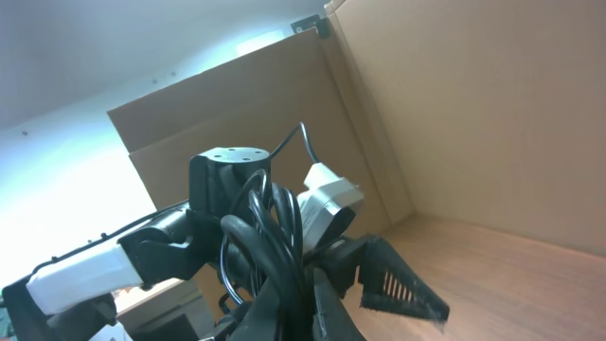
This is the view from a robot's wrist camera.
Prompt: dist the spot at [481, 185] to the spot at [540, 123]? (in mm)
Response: 238

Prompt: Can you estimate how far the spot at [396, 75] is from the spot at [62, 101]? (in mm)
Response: 2179

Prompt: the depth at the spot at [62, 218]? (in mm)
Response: 2044

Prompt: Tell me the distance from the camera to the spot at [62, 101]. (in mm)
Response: 2015

